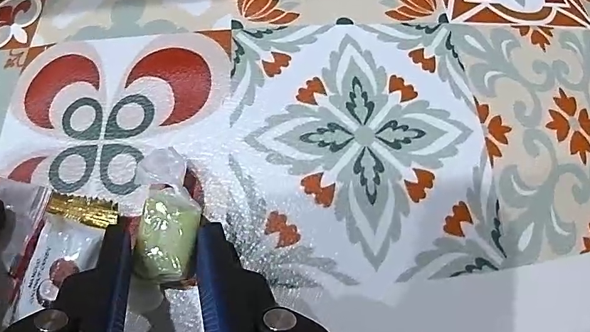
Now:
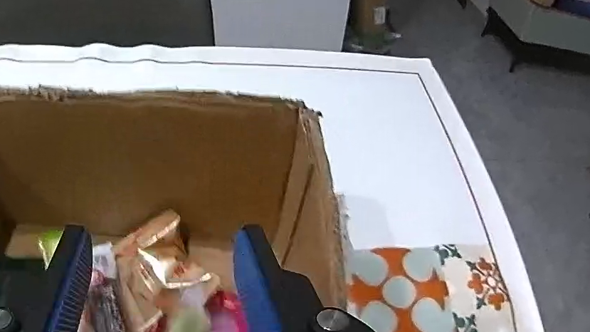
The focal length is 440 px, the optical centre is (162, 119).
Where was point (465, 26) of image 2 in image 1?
out of view
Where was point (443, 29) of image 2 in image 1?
out of view
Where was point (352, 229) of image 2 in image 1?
out of view
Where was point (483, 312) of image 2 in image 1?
out of view
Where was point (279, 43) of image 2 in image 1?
out of view
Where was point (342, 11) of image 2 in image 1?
out of view
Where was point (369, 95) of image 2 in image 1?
out of view
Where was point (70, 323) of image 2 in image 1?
on the gripper
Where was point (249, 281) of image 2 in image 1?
on the gripper
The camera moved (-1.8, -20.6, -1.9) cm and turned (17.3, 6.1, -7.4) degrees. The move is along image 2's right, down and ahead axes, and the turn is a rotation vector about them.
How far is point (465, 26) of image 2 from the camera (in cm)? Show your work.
Match in image 1: out of view, so can't triangulate
Depth by eye ~ 197.6 cm
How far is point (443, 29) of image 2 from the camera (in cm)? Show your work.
Match in image 1: out of view, so can't triangulate
Depth by eye ~ 195.1 cm
